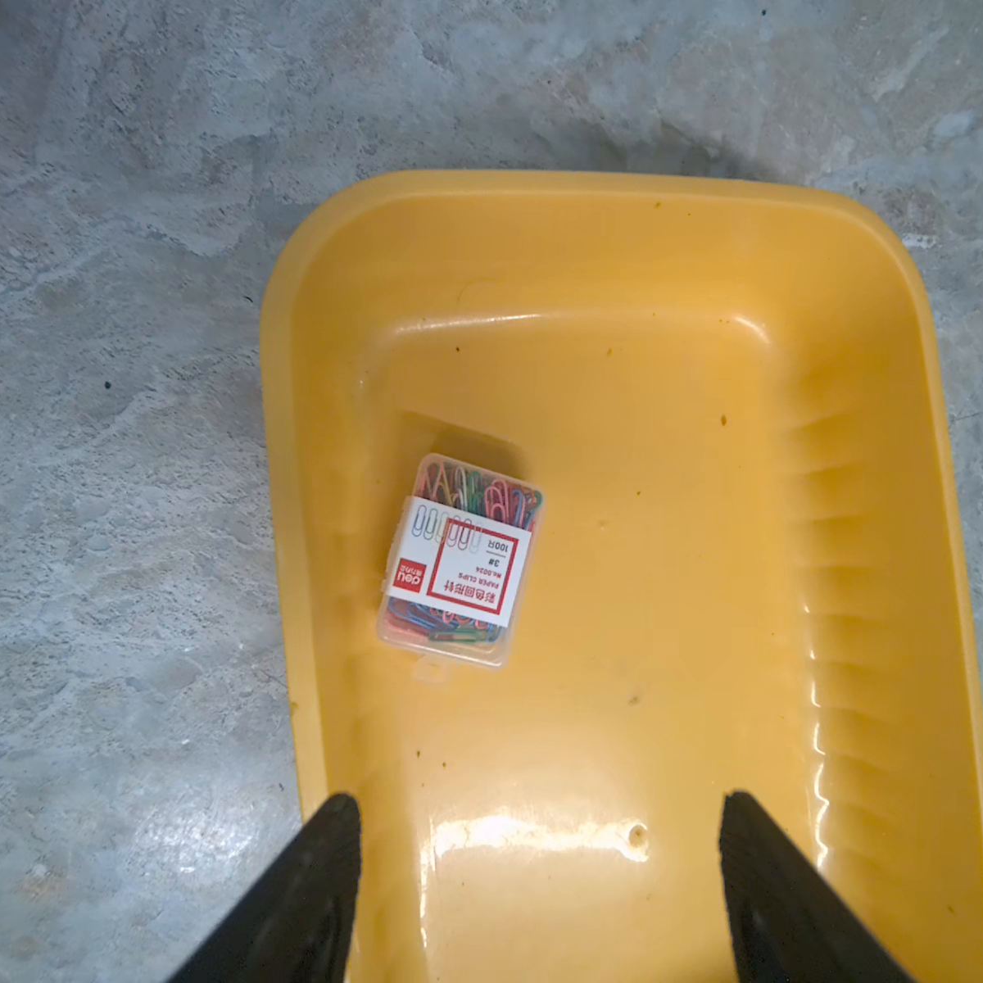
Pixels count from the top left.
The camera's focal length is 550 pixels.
Is the shallow yellow-orange plastic tray seen at x=665, y=346 right of the gripper or left of it?
right

How far must the end effector move forward until its tips are level with the shallow yellow-orange plastic tray seen at x=665, y=346, in inches? Leave out the unit.
8.1

To aim at the shallow yellow-orange plastic tray seen at x=665, y=346, must I shift up or down in what my camera sees?
up

